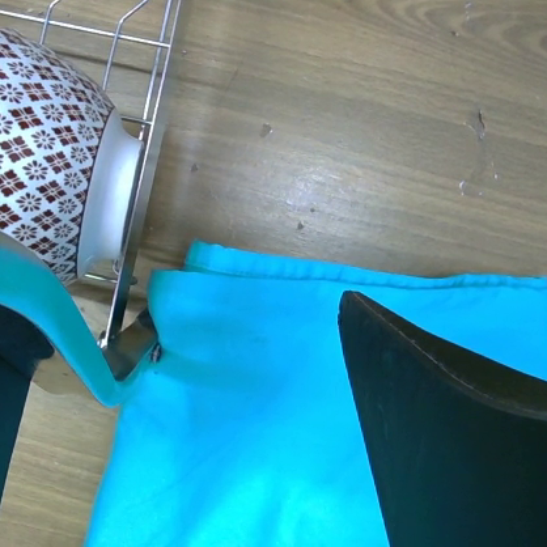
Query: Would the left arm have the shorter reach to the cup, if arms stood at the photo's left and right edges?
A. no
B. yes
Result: B
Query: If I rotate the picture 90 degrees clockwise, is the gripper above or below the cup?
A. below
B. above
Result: A
